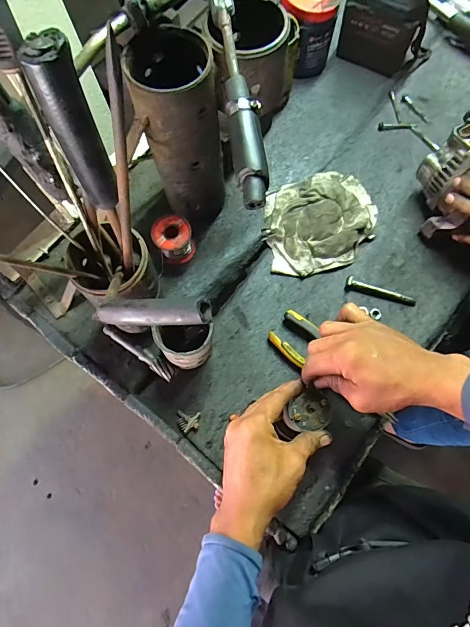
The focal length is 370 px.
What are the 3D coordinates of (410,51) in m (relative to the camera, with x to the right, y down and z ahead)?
(0.310, -0.462, 0.648)

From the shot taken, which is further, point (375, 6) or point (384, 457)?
point (384, 457)

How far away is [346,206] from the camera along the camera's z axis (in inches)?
22.18

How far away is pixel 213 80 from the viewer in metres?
0.381

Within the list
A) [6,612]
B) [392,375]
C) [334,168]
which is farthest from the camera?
[6,612]

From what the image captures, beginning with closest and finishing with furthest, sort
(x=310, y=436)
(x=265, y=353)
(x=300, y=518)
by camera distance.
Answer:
(x=310, y=436) → (x=300, y=518) → (x=265, y=353)

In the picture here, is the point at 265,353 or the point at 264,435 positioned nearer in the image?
the point at 264,435

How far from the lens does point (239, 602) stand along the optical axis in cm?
31.1

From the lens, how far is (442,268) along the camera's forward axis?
0.552 metres

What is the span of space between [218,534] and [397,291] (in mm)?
403

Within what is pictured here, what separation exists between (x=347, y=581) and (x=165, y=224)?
44.1cm

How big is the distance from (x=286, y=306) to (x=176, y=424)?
22.4 centimetres

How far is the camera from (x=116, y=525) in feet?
4.052

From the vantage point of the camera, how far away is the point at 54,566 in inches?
48.28

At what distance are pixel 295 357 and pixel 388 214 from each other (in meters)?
0.279

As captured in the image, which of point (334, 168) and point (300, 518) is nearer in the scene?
point (300, 518)

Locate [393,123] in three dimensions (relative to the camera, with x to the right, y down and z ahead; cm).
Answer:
(26.6, -31.9, 61.7)

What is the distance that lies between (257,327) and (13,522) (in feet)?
4.247

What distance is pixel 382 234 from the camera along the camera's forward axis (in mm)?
570

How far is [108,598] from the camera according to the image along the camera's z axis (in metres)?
1.177

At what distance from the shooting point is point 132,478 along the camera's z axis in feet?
4.188

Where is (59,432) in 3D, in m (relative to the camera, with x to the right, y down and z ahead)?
(-0.627, 0.427, 1.317)

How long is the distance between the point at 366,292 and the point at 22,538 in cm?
141.3
